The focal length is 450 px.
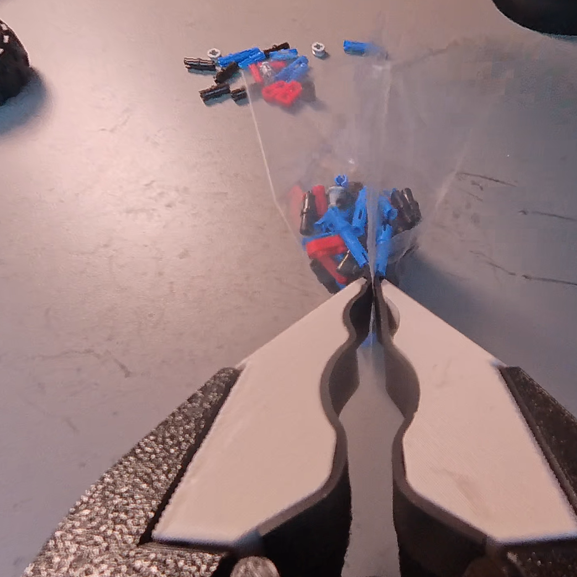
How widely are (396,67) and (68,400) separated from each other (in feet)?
0.774

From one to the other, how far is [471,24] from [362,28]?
0.221 ft

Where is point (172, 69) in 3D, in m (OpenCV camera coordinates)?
(-0.058, -0.119, 0.281)

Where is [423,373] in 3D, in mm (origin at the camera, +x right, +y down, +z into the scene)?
(30, 19, 91)

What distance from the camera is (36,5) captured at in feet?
1.060

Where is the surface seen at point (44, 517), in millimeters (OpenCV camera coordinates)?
(-79, 79, 165)

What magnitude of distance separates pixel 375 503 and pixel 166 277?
0.423 feet

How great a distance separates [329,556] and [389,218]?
11.7 centimetres

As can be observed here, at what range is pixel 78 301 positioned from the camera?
20.9 centimetres

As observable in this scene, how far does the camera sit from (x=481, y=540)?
0.185 feet

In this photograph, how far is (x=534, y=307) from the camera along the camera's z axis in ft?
0.573

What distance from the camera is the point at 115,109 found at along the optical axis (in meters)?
0.269

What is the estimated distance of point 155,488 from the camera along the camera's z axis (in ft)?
0.243

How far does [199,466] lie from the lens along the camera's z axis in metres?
0.077

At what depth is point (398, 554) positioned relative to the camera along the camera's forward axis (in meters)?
0.137

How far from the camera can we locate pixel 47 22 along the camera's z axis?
12.33 inches
